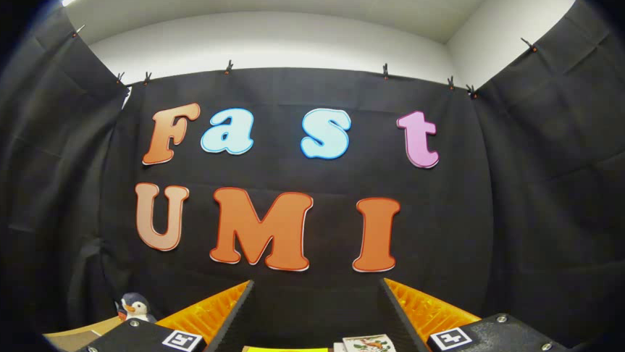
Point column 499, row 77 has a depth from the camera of 87 centimeters.
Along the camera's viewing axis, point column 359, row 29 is 176 centimeters out.
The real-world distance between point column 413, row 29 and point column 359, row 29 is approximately 64 centimeters.
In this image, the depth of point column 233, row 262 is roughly 78 centimeters.
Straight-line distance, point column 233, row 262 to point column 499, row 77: 162 centimeters.
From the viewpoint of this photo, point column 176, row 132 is 99 centimeters away.
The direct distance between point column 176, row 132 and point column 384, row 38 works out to 192 centimeters.
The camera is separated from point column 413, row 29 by 183 centimeters.
